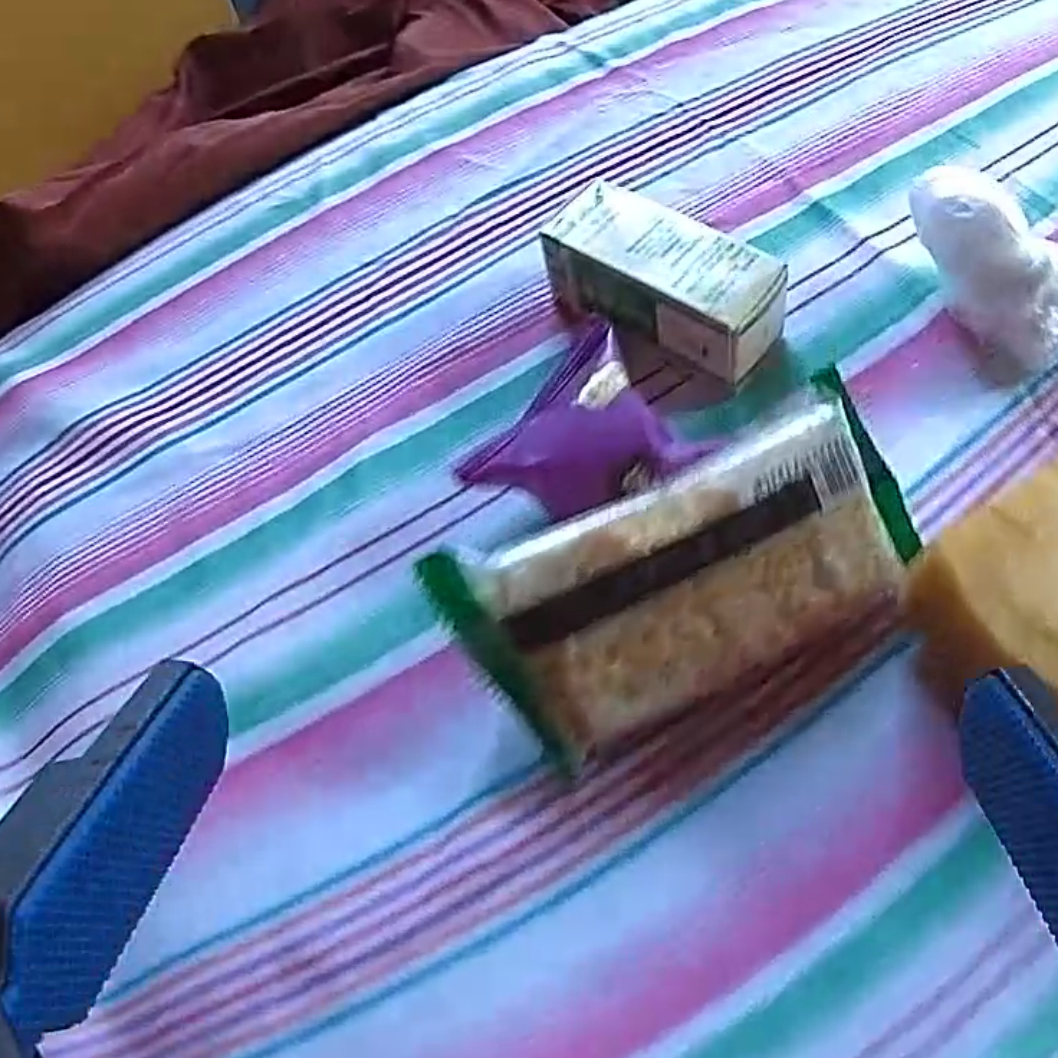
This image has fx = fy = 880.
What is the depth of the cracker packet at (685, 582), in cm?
20.4
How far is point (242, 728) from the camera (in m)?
0.206
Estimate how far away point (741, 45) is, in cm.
36.9
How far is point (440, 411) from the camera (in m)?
0.263
